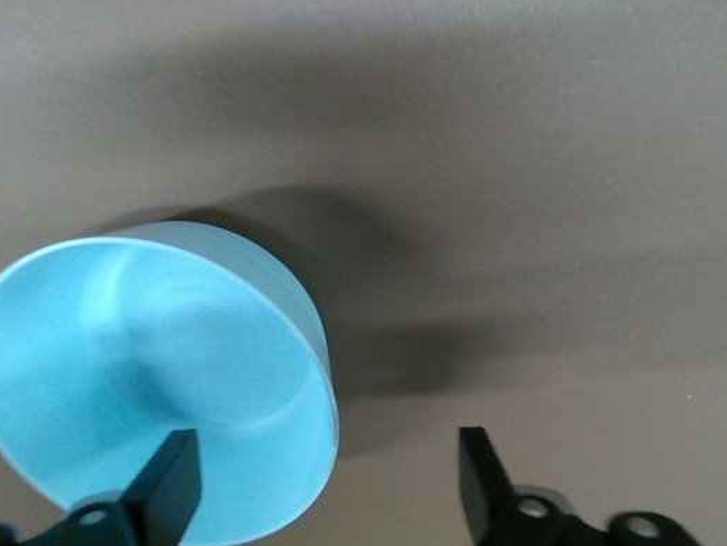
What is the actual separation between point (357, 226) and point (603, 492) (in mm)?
152

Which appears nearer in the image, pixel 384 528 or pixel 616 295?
pixel 616 295

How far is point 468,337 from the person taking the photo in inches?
7.91

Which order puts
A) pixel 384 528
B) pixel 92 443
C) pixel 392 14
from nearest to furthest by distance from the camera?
pixel 392 14 → pixel 92 443 → pixel 384 528

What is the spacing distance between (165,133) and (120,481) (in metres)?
0.13

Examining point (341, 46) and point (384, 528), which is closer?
point (341, 46)

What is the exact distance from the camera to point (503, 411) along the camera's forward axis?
0.699 feet

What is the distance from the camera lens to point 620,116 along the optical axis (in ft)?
0.53

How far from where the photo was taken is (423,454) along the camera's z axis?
22.6cm

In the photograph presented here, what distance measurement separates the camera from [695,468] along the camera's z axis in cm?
21.5

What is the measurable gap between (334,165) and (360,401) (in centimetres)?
9.6

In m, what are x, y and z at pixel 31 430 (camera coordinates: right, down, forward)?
(-0.116, 0.055, 0.189)

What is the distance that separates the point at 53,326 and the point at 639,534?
18.7 cm

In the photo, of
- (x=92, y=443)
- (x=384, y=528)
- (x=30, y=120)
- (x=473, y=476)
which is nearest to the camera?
(x=473, y=476)

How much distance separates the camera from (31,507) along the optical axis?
10.54 inches

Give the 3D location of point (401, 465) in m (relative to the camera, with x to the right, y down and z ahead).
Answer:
(0.016, 0.081, 0.230)

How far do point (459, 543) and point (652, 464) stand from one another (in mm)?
90

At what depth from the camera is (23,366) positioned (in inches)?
7.29

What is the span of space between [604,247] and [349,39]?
0.11 m

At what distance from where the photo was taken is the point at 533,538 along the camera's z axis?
0.10 m

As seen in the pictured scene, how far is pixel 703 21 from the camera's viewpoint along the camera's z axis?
0.488ft

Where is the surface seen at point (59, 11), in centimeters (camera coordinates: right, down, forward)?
(-9.6, -8.2, 16.6)
